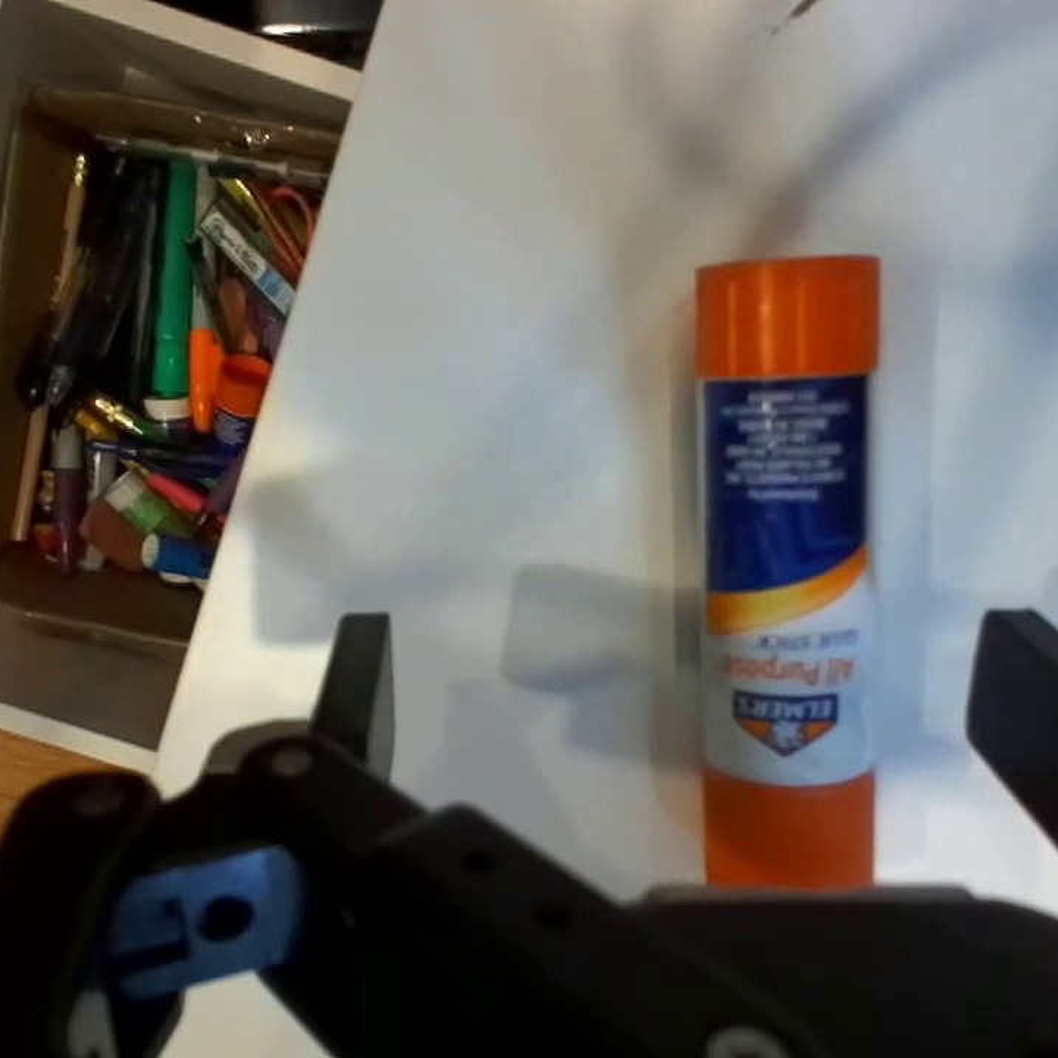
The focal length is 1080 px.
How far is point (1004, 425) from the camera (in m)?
0.18
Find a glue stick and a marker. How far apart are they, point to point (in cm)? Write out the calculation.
Glue stick: at (788, 310), depth ~ 15.7 cm
Marker: at (168, 406), depth ~ 54.5 cm
Offset across the image ~ 20.5 cm
Depth offset = 54.5 - 15.7 = 38.8 cm
Total distance = sqrt(offset across the image**2 + depth offset**2) = sqrt(20.5**2 + 38.8**2) = 43.9 cm
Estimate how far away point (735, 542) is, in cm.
16.5
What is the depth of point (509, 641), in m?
0.19
